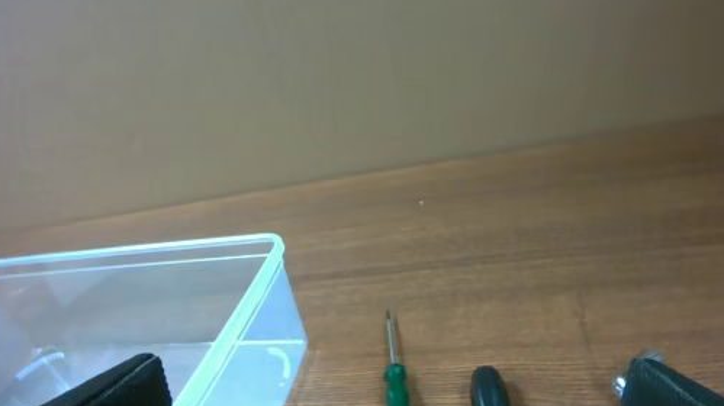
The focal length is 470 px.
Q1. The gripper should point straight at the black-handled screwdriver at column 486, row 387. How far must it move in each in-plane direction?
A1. Right by 0.054 metres / down by 0.149 metres

